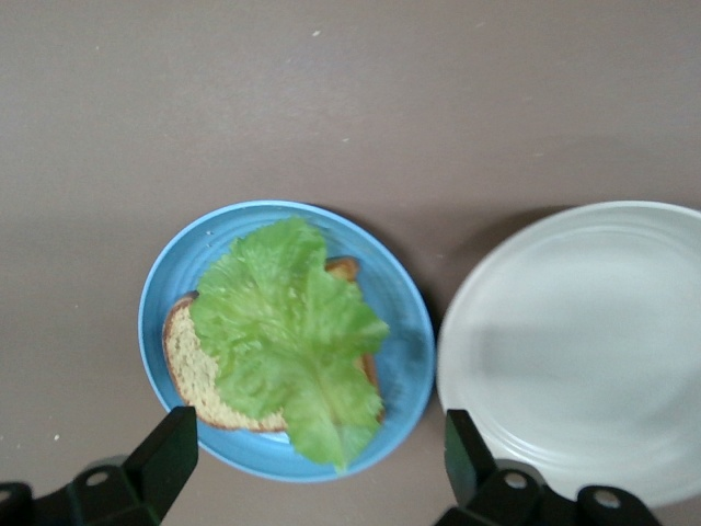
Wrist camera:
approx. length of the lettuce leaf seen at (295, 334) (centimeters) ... 15.4
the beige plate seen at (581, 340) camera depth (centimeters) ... 26.1
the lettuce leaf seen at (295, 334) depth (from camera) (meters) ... 0.252
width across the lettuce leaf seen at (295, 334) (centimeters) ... 10.3
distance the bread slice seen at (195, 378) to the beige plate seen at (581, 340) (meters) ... 0.246
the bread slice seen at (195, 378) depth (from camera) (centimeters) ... 27.5
